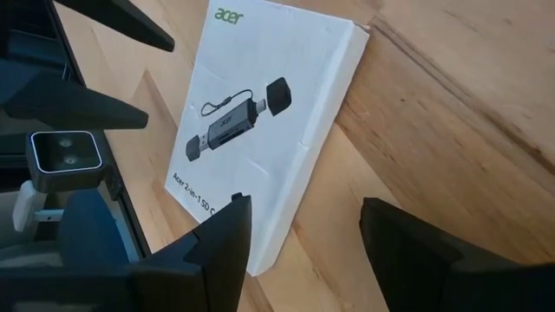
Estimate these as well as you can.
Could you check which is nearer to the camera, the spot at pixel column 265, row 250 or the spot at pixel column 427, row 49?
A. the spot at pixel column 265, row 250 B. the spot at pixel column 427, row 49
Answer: B
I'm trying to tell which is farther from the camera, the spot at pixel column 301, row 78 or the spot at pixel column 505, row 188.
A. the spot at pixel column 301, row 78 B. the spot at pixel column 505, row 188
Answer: A
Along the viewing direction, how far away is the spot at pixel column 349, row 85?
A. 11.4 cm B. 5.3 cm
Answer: A
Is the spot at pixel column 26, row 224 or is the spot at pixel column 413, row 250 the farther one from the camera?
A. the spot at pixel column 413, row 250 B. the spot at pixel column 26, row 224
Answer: B
